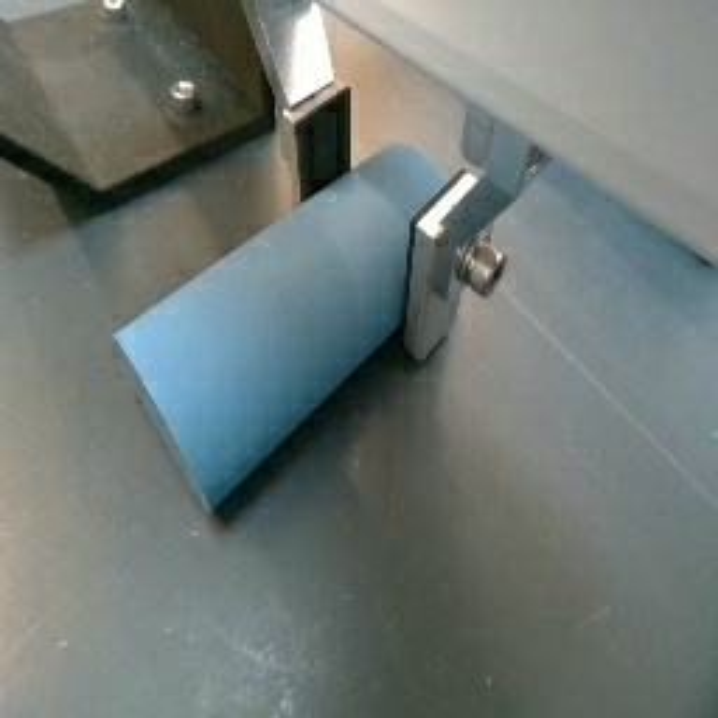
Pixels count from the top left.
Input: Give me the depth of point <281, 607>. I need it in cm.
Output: about 10.4 cm
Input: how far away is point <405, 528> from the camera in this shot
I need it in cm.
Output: about 11.5 cm
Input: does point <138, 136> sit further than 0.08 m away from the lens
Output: yes
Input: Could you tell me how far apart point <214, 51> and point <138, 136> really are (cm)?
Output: about 5.3 cm
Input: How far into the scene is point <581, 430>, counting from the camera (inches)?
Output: about 5.2 in
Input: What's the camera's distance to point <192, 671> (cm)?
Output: about 9.6 cm
